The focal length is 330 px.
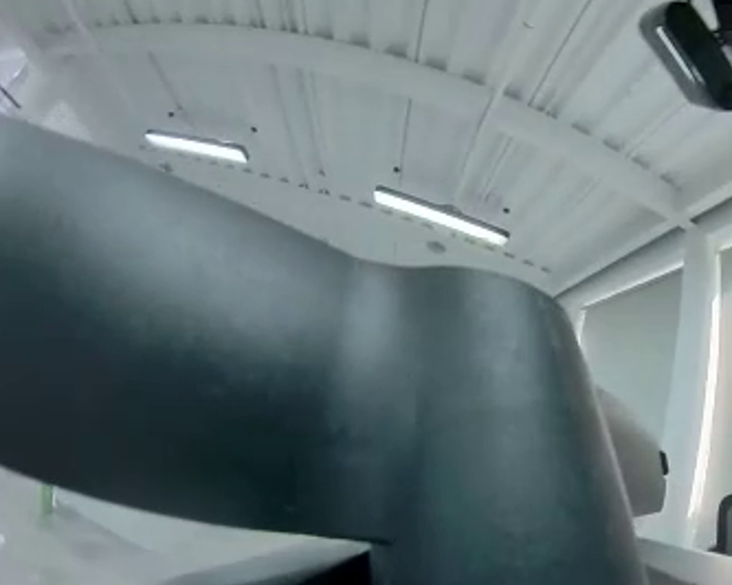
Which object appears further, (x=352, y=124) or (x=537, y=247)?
(x=537, y=247)

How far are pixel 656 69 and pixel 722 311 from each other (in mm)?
1538

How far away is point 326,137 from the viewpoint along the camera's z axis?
3.028 meters

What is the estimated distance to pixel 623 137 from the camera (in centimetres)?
163.2

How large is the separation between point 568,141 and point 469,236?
6.187ft

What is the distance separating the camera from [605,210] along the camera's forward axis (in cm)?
224.9

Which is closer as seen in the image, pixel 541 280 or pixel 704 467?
pixel 704 467

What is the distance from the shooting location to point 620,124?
1.565 m

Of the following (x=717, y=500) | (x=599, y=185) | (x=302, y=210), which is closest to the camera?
(x=717, y=500)

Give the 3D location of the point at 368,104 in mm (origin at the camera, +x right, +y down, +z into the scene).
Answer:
(-54, -1387, 2454)

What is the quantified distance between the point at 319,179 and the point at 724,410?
4078 millimetres

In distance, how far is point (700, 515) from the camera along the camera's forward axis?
915mm

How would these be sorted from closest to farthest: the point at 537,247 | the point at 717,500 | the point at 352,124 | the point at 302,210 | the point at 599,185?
the point at 717,500 → the point at 599,185 → the point at 352,124 → the point at 537,247 → the point at 302,210

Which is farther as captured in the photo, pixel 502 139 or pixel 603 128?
pixel 502 139

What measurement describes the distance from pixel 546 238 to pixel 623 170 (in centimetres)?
137.7

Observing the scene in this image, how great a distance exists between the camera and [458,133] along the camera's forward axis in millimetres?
2334

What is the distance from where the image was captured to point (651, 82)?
1232 millimetres

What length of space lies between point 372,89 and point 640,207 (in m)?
2.197

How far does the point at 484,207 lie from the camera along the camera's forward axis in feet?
10.019

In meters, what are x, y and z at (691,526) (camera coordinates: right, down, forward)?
(1.656, 1.255, 0.896)

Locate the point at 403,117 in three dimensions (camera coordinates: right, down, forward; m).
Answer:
(0.208, -1.303, 2.439)

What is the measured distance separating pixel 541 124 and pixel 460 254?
7.430 ft

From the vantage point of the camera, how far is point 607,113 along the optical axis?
156.5 cm
